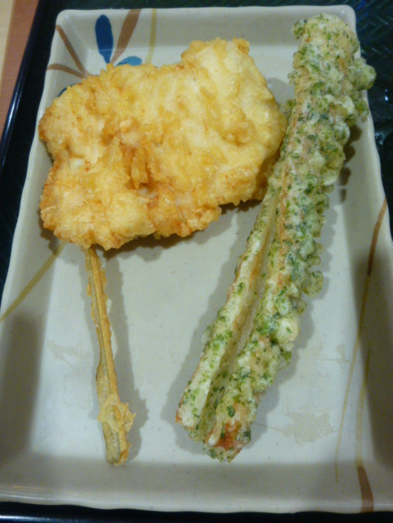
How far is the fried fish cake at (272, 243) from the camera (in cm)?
14.6
